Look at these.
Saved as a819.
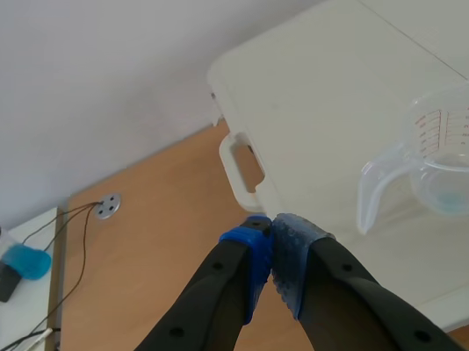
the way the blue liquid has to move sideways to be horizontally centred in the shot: right.
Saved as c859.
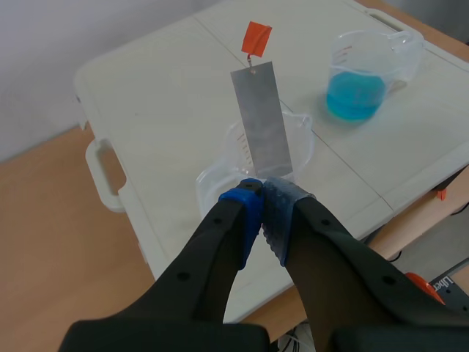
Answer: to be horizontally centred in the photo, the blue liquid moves left.
